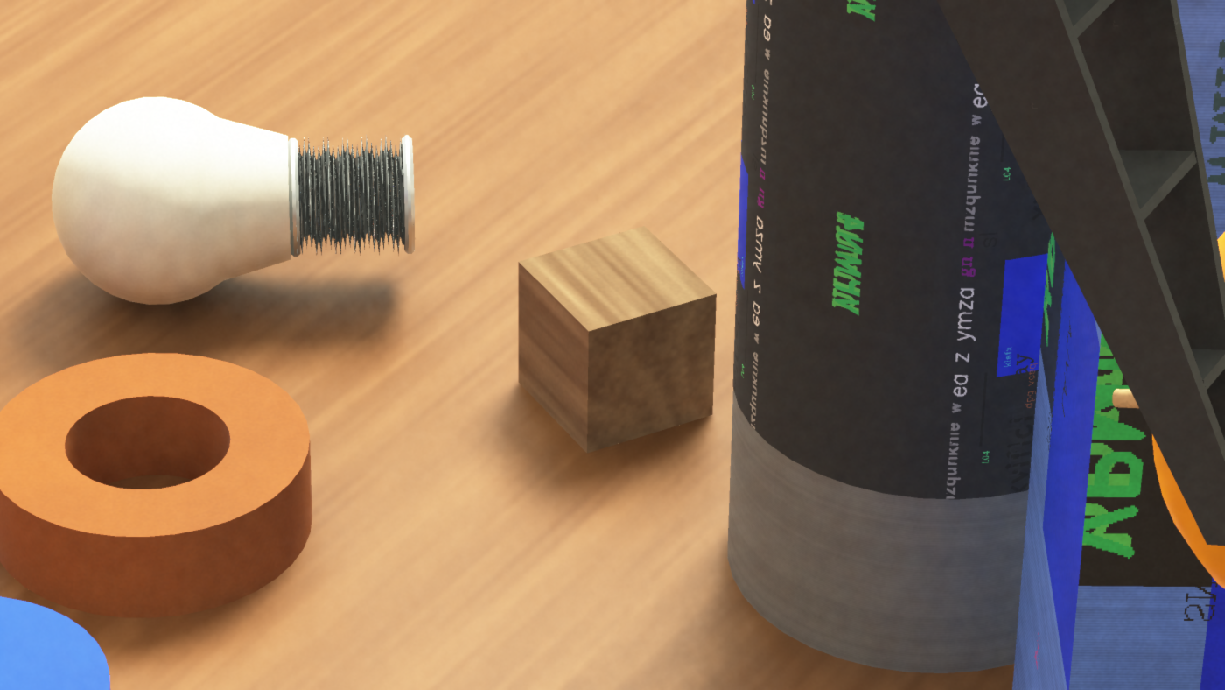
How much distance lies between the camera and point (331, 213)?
0.900 metres

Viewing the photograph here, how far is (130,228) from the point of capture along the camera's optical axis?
88.6cm

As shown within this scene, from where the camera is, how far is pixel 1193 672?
0.712 m

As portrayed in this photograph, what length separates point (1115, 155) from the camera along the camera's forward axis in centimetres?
49.8

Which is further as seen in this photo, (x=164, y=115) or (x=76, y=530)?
(x=164, y=115)

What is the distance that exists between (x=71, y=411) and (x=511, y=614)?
9.7cm

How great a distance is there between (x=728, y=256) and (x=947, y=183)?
184 mm

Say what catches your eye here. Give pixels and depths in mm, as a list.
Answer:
- block (616, 338): 858 mm

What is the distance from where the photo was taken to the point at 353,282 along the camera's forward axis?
92.1cm

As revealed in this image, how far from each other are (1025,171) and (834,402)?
28.0cm

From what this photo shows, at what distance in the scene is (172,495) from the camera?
822 millimetres

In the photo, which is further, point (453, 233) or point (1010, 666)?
point (453, 233)

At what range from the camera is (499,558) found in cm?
83.9

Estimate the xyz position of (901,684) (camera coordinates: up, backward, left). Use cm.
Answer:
(-6.3, -80.7, -5.4)

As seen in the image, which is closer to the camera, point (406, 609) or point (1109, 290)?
point (1109, 290)

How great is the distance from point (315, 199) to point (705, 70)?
0.136 m

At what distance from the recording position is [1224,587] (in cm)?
56.4

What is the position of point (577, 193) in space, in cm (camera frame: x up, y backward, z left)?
(3.3, -95.3, 0.8)
